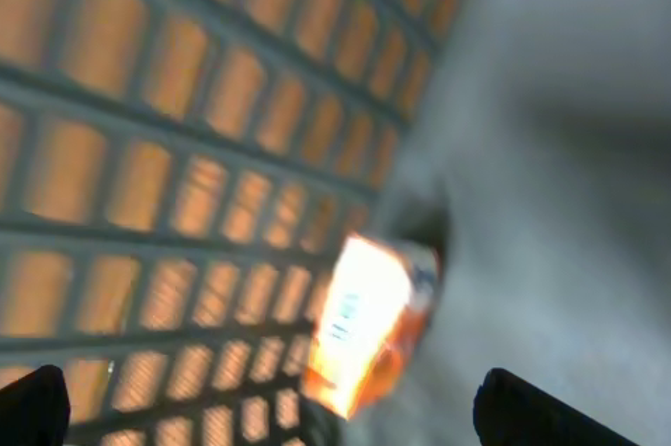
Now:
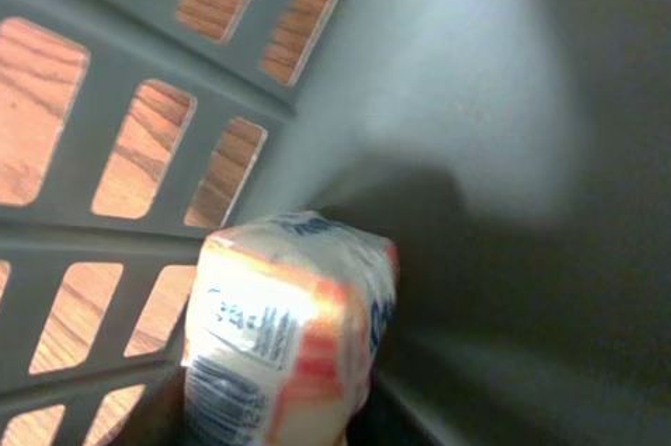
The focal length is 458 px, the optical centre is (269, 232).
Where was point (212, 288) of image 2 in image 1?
[356, 280]
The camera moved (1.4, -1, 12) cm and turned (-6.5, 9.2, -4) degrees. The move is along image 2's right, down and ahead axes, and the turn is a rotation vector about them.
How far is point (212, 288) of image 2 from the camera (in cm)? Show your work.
Match in image 1: (356, 280)
Lens distortion: small
Without the rotation = (356, 280) rotated by (6.5, -9.2, 4) degrees = (279, 231)
Disparity in x = 279 - 212 = 67 px
Pixels from centre = 279 - 269 = 10 px
Depth = (focal length · move right - pixels from centre · move ahead) / disparity = (458 · 1.4 - 10 · 12) / 67 = (641.2 - 120) / 67 = 521.2 / 67 = 7.8 cm
